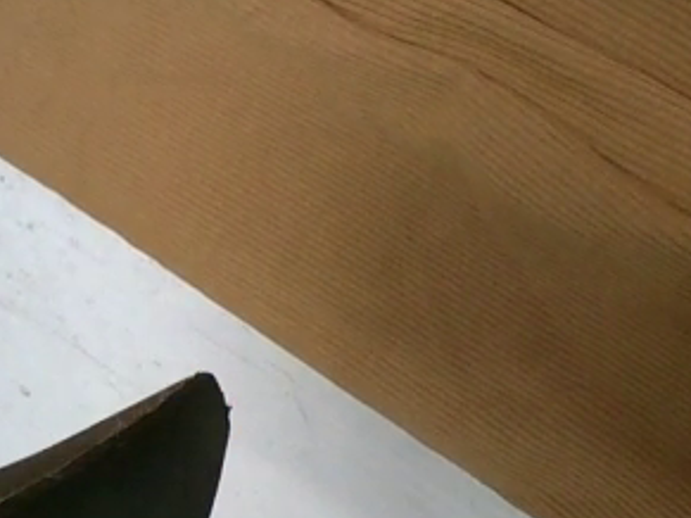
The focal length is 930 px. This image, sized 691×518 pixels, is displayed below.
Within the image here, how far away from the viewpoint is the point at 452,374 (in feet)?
0.614

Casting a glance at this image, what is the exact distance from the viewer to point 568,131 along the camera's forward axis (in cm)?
16.1

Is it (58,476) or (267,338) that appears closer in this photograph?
(58,476)

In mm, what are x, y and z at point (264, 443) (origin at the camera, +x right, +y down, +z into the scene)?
(-19, 44, 228)

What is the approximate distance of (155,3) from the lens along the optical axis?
0.197 metres

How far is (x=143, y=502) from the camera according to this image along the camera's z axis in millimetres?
123

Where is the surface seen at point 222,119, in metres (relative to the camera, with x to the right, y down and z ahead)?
(-0.024, -0.028, 0.199)

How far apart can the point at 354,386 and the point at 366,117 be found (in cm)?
5.8

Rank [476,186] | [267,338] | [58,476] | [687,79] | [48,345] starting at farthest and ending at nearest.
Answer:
[48,345]
[267,338]
[476,186]
[687,79]
[58,476]

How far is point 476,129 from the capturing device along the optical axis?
0.170 m

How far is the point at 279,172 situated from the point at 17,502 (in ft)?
0.355

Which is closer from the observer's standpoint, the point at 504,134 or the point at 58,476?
the point at 58,476

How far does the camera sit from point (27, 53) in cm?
21.9

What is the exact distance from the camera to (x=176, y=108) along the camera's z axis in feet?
0.668

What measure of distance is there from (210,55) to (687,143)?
0.097 metres

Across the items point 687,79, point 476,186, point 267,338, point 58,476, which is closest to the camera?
point 58,476

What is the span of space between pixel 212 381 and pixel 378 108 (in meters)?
0.062

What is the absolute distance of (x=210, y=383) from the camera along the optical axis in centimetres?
15.2

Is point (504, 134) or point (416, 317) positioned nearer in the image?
point (504, 134)

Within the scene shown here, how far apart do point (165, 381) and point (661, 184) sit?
136 mm

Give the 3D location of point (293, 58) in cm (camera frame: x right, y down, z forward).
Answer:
(-0.9, -3.9, 18.5)

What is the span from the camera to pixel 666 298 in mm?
160

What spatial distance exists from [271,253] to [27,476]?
101 mm
